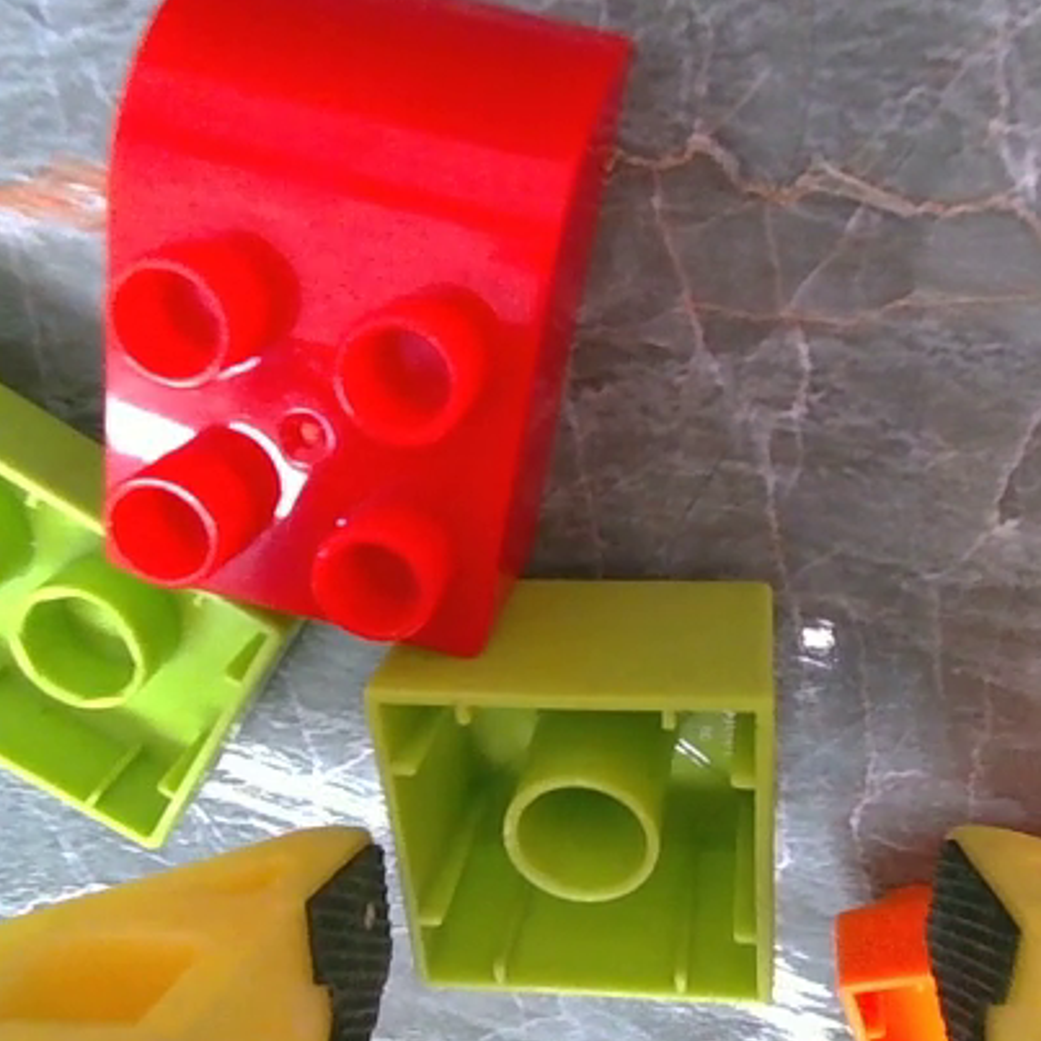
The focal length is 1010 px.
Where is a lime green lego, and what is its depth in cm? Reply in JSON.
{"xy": [577, 773], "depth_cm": 8.1}
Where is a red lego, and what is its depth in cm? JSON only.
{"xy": [360, 164], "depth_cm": 6.7}
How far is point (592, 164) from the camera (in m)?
0.073
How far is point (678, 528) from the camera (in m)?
0.095
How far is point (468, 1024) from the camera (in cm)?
12.5
